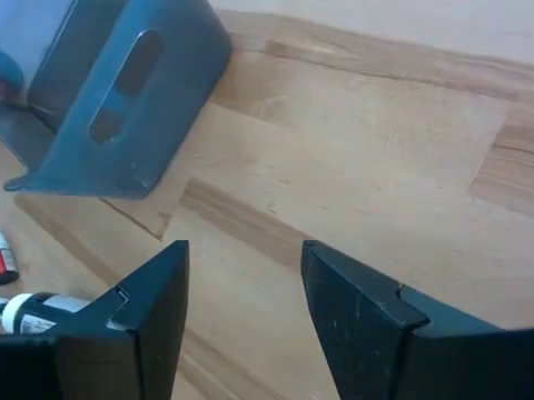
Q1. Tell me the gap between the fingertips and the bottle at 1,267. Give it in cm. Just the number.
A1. 23.7

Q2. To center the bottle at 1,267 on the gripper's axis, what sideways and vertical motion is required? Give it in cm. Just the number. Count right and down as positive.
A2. (-17.3, 8.7)

